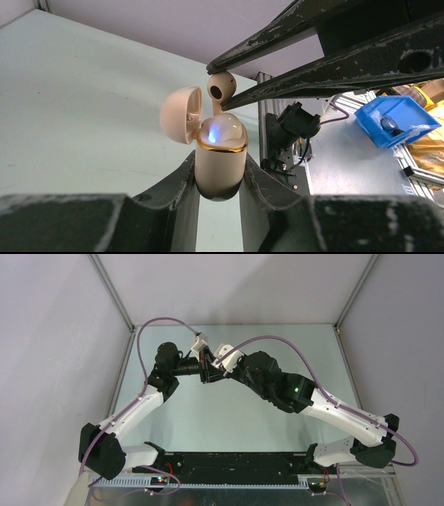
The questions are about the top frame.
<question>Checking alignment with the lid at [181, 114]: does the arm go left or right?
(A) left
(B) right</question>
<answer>A</answer>
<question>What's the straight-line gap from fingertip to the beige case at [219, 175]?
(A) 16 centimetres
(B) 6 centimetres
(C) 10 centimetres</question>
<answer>B</answer>
